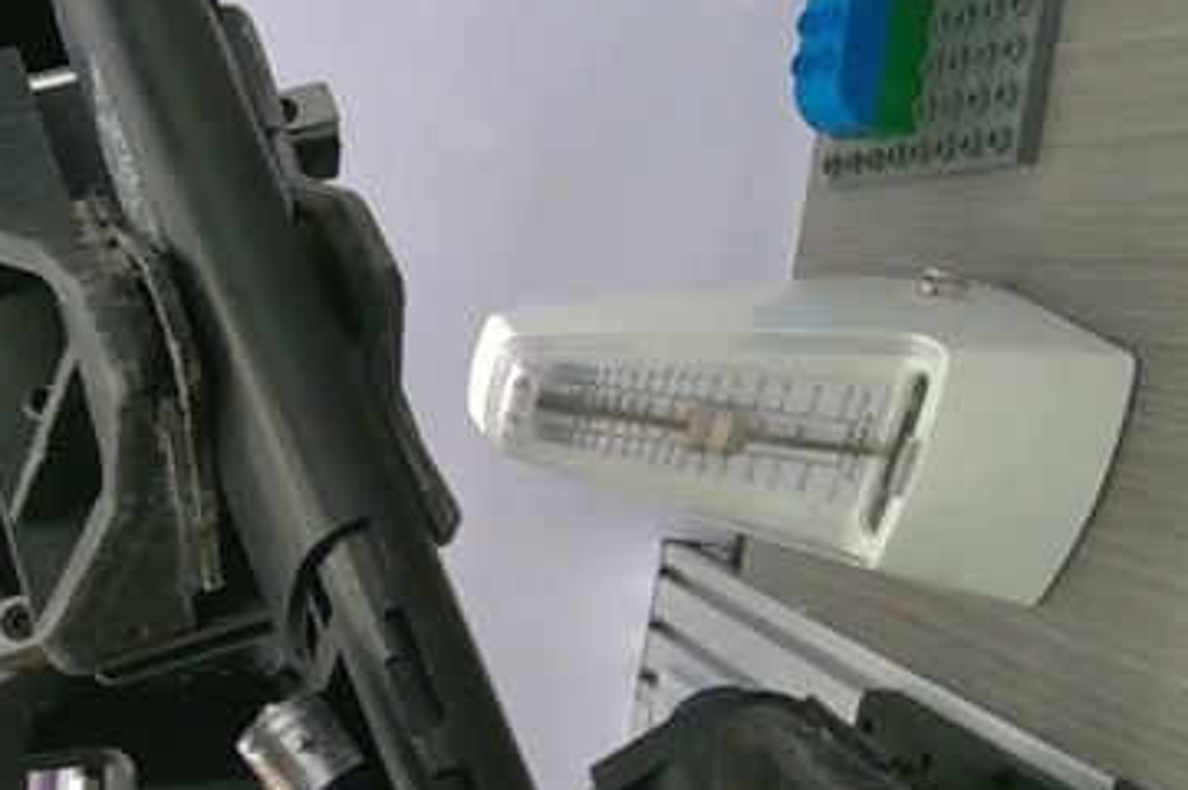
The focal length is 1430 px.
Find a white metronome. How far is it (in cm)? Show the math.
Position in the image: (873, 419)
Edge pixels: (511, 313), (1104, 475)
Span in the image = √((1104 - 511)² + (475 - 313)²) = 615 px
Real span ≈ 20.0 cm
Depth = focal length × real span / span in the image = 1430 × 20.0 / 615 = 46.5 cm
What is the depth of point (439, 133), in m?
0.68
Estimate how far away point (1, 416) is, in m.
0.21
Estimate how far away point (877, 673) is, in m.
0.58
